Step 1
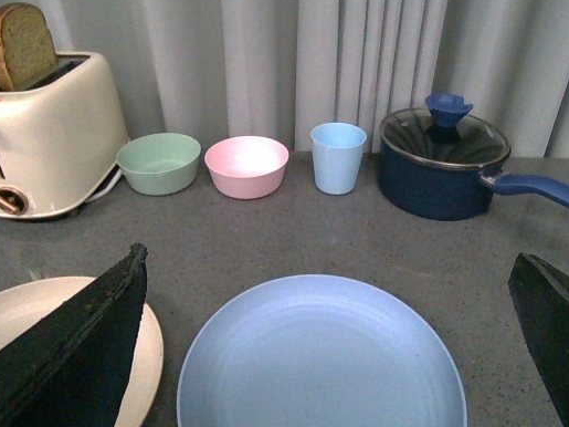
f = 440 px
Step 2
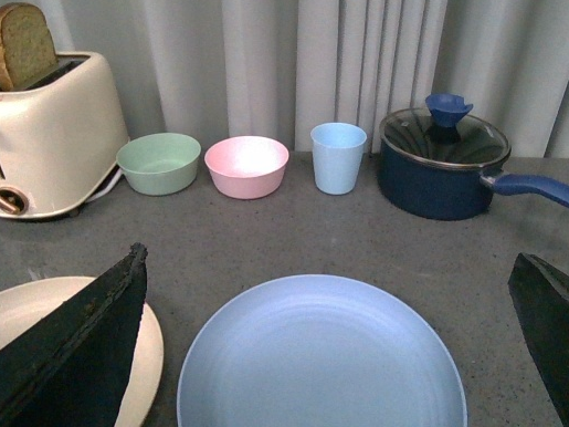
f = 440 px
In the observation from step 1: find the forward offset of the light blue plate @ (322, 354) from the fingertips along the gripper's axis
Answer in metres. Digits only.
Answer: 0.179
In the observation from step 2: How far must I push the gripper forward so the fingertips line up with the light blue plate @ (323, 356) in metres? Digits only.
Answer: 0.176
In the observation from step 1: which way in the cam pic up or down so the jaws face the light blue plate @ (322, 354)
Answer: down
